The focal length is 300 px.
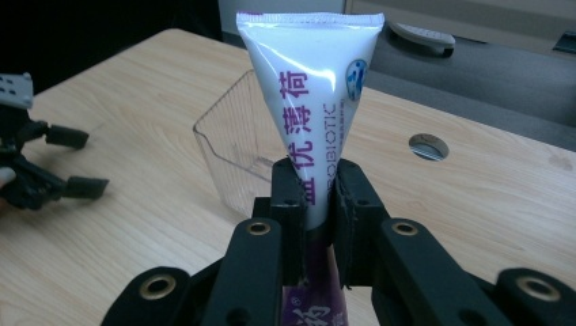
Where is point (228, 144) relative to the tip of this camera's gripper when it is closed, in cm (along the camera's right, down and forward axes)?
(-6.7, -2.5, 18.2)

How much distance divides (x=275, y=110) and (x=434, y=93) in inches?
63.47

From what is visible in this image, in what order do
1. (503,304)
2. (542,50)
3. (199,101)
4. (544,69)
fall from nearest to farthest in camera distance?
(503,304) → (199,101) → (542,50) → (544,69)

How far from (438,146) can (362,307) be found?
0.237 m

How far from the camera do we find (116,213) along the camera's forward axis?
0.315 m

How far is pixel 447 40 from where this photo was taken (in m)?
1.657

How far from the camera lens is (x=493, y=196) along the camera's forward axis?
330 millimetres

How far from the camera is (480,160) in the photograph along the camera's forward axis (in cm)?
36.5

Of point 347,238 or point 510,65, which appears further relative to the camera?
point 510,65

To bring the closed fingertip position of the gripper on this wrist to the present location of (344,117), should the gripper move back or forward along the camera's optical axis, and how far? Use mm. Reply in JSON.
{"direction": "back", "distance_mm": 29}

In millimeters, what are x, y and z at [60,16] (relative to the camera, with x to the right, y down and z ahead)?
(-940, -604, 1214)

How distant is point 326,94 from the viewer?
0.080 metres

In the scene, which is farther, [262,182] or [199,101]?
[199,101]

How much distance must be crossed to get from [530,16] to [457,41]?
858 millimetres

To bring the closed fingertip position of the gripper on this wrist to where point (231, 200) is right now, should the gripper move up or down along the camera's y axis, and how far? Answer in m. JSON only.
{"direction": "down", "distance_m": 0.032}

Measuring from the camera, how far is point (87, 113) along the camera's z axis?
428mm

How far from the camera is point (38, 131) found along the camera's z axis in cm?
33.5

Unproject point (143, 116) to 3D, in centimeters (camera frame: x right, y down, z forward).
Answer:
(-20.7, -6.7, 42.3)

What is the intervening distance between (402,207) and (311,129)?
0.891 feet

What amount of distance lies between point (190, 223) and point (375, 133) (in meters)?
0.259

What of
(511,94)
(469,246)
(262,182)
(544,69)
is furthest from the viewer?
(544,69)

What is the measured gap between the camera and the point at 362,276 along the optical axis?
8.0 cm

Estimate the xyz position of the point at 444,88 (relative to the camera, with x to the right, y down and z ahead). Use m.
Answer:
(0.803, -0.377, 1.499)

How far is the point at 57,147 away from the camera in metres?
0.382

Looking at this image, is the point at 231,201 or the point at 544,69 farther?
the point at 544,69

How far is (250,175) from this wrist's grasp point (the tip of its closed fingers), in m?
0.137

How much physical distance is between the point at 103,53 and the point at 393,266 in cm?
175.4
